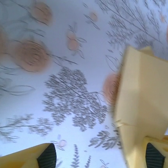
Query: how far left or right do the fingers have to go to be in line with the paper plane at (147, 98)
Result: 6.6 centimetres to the right.
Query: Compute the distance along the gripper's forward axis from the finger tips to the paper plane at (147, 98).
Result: About 11.6 centimetres.
